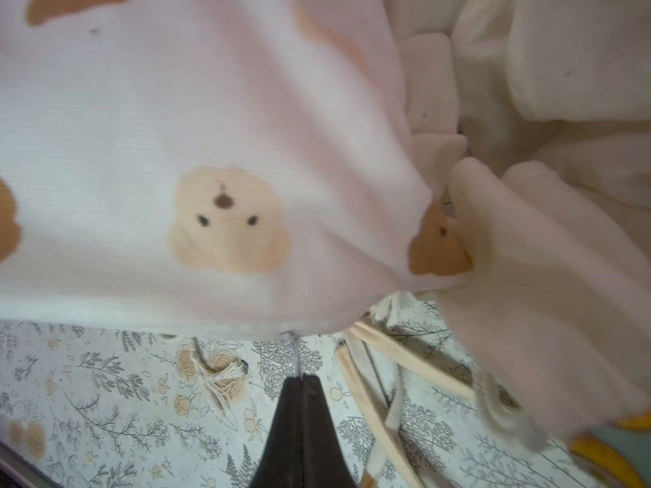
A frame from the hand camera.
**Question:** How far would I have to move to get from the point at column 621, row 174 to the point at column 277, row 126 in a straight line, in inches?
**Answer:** That's roughly 5.1 inches.

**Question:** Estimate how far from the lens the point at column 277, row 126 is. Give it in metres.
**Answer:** Around 0.068 metres.

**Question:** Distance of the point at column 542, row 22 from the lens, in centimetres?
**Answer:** About 12.2 centimetres.

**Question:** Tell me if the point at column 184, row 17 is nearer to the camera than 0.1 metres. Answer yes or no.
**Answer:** Yes.

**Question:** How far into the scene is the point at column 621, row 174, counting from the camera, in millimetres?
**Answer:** Roughly 111 millimetres.

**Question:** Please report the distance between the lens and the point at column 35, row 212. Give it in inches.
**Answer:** Its depth is about 2.3 inches.

